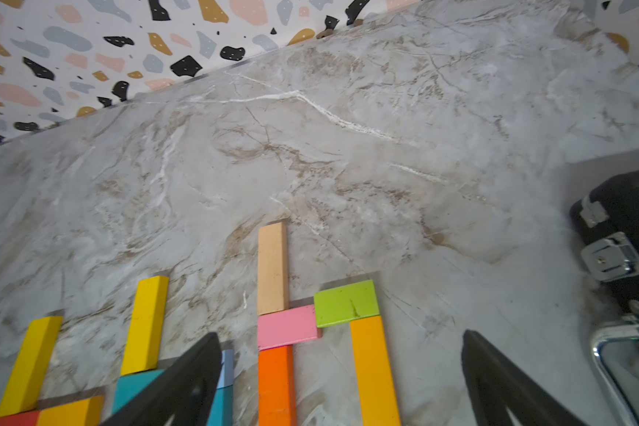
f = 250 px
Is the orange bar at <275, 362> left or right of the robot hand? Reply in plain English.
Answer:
Horizontally, the orange bar at <275, 362> is offset from the gripper to the left.
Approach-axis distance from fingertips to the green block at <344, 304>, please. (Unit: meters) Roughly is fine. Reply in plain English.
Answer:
Along the tool axis, the green block at <344, 304> sits beyond the tool tip by 0.11 m.
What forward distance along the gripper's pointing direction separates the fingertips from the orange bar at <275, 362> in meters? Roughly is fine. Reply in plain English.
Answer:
Measured along the approach axis, the fingertips are short of the orange bar at <275, 362> by 0.08 m.
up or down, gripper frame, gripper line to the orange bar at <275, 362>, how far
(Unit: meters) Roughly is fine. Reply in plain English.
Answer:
Viewed through the wrist-mounted camera, the orange bar at <275, 362> is displaced vertically from the gripper's boresight by 0.13 m down.
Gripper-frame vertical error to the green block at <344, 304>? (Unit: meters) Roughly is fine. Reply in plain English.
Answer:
In gripper coordinates, the vertical correction needed to align with the green block at <344, 304> is 0.09 m down.
